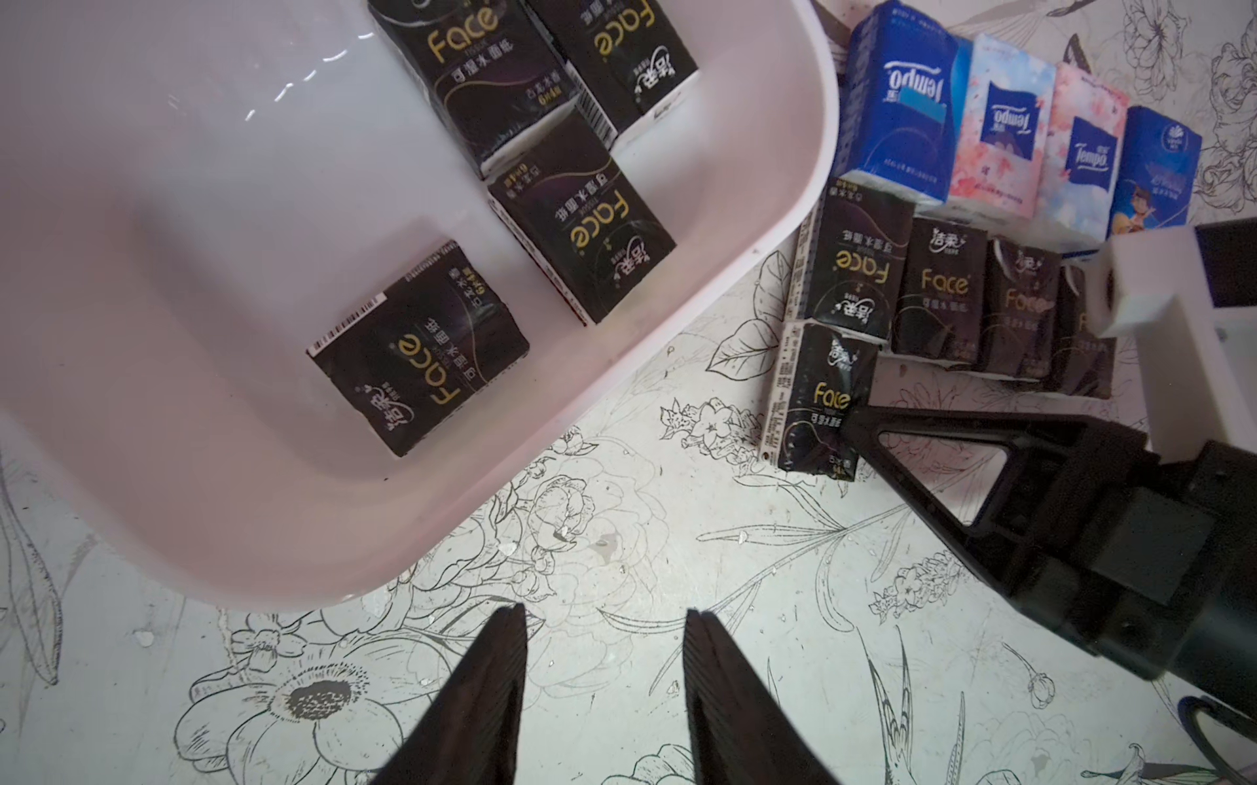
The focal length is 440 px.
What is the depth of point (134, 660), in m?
0.165
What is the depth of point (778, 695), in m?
0.225
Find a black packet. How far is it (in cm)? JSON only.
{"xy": [425, 345], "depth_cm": 15.8}
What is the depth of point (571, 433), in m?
0.197
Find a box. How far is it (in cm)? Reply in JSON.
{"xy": [499, 91], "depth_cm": 16.0}
